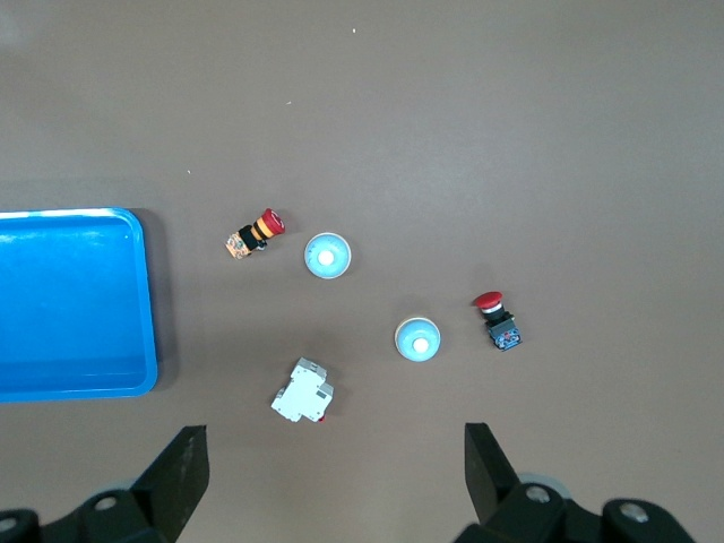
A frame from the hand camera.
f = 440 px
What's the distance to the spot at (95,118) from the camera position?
589 mm

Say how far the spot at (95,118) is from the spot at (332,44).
336 mm

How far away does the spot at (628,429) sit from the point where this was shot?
645 mm

